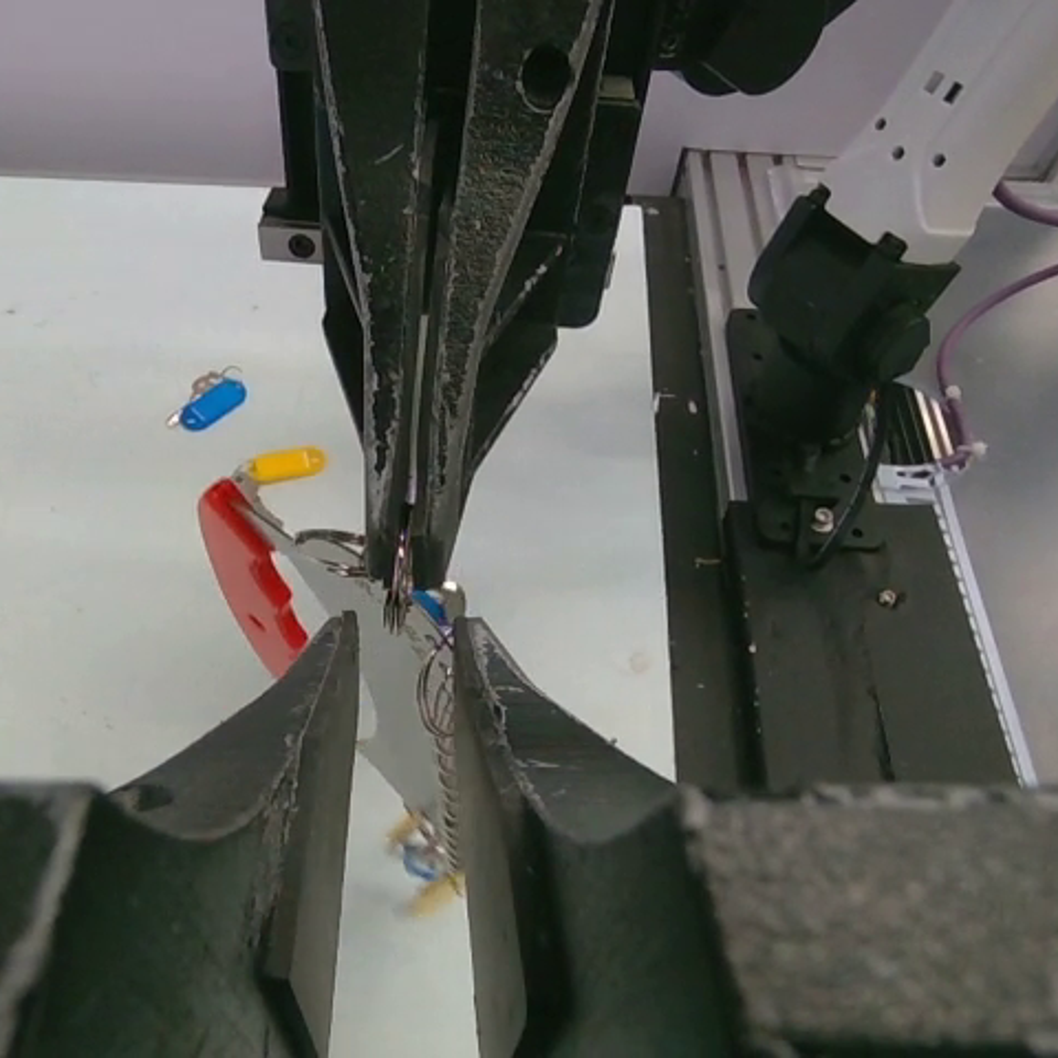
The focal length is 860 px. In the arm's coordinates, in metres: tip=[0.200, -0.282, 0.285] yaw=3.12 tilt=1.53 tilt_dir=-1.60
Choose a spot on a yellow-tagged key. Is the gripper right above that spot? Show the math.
Yellow-tagged key: pixel (287, 463)
Where the gripper would land: (433, 966)
Error right in the image: about -0.083 m
Error up in the image: about 0.282 m
Image right, in the arm's axes = (cos(yaw), sin(yaw)) = (cos(3.12), sin(3.12)) = (-1.000, 0.022)
Image up, in the arm's axes = (-sin(yaw), cos(yaw)) = (-0.022, -1.000)
Move = error right * image right + error up * image up = -0.083 * (-1.000, 0.022) + 0.282 * (-0.022, -1.000) = (0.077, -0.284) m
New position = tip + move = (0.200, -0.282) + (0.077, -0.284) = (0.277, -0.566) m
Length of the move = sqrt(0.077^2 + (-0.284)^2) = 0.294 m
Lined up (within 0.02 m)? 0.294 >= 0.02, so no
